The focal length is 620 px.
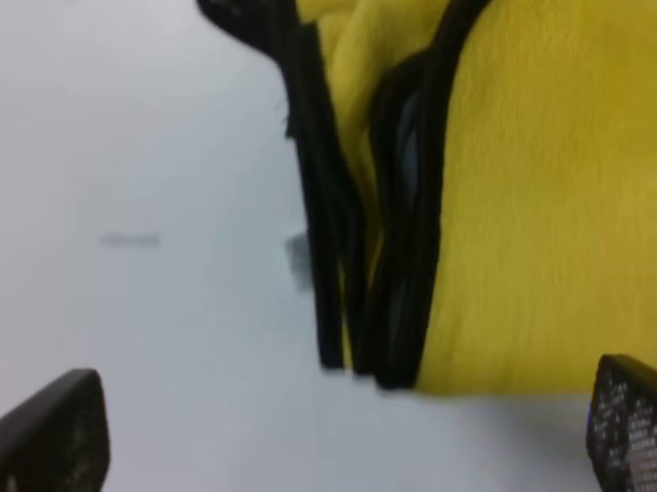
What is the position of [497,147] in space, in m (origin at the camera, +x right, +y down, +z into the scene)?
(0.053, -0.032, 0.199)

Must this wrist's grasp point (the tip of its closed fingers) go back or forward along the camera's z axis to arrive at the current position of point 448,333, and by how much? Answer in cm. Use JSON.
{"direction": "forward", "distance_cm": 8.5}

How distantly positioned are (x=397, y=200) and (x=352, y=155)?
0.84 inches

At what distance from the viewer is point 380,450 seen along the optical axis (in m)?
0.263

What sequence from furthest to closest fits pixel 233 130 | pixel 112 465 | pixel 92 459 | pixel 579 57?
pixel 112 465
pixel 233 130
pixel 579 57
pixel 92 459

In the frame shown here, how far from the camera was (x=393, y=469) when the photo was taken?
264 mm

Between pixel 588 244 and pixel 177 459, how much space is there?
0.200 metres

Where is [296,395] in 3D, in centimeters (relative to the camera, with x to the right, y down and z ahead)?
(-1.5, 6.3, 26.5)

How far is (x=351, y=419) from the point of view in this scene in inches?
10.32

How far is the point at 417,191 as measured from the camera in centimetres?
20.7

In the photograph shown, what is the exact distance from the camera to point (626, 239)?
0.626ft

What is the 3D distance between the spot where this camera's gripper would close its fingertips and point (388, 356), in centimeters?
9.4

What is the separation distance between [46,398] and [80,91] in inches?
7.03

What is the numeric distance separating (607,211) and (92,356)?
219 mm

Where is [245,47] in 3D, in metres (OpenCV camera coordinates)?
(-0.032, -0.074, 0.234)

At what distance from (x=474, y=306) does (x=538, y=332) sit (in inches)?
0.82

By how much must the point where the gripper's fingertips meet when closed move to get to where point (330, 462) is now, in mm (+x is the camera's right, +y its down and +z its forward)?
(-3, 63, 149)

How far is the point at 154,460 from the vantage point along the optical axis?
28.8 cm

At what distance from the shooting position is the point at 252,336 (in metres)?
0.263

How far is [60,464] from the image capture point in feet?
0.337

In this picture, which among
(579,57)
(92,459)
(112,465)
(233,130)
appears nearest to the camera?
(92,459)

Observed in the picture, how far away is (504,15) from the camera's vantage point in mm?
192

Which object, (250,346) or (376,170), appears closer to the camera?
(376,170)

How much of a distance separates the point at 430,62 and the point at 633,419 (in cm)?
12.6

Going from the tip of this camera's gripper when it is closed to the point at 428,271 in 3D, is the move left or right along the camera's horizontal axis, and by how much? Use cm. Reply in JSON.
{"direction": "right", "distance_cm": 3.0}

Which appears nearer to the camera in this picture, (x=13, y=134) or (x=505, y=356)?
(x=505, y=356)

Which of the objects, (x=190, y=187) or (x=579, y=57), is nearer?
(x=579, y=57)
